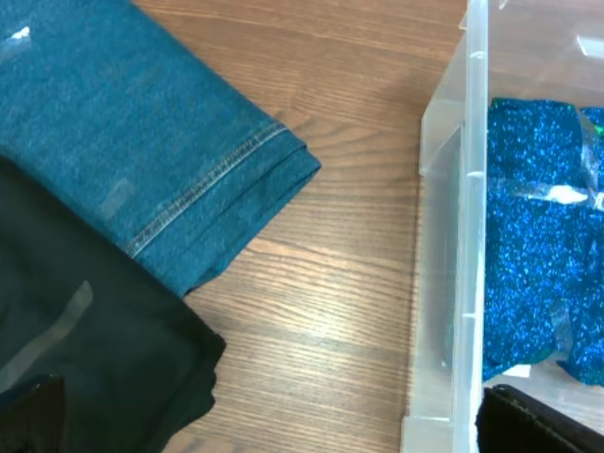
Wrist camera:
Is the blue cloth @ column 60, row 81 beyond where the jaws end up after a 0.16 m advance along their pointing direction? yes
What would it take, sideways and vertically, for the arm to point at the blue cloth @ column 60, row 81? 0.166 m to the left, then 0.037 m up
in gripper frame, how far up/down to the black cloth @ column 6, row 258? 0.069 m down
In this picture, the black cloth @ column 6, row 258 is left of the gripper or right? left
